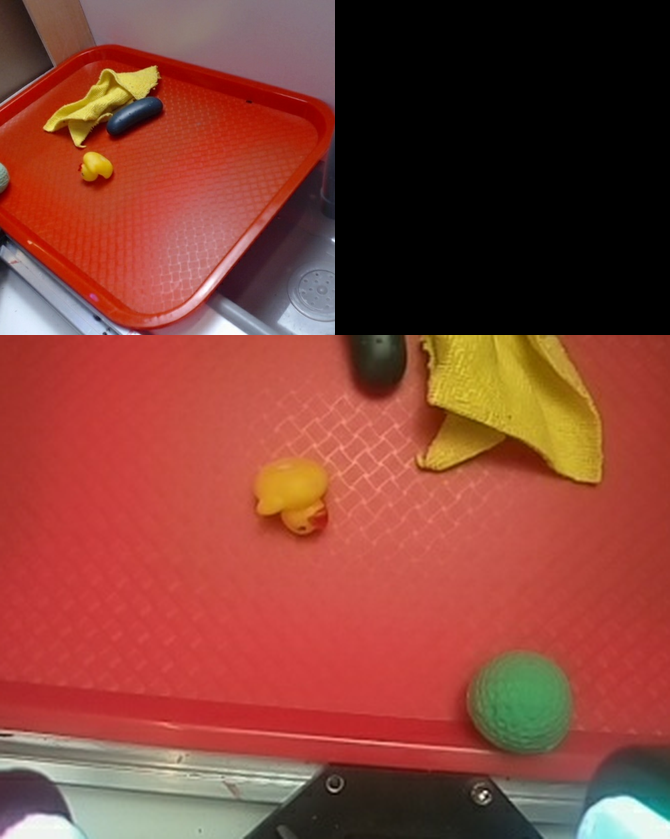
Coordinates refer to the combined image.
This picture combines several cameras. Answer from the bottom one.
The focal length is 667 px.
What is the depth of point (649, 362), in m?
0.300
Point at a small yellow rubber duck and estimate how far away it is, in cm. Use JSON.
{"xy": [295, 496], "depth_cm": 28.0}
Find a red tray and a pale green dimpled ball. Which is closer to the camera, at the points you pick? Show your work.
Red tray: at (103, 616), depth ≈ 28.8 cm
Pale green dimpled ball: at (522, 702), depth ≈ 25.7 cm
Depths: 25.7 < 28.8
Closer to the camera: pale green dimpled ball
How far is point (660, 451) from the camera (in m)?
0.296
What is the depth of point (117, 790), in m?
0.283
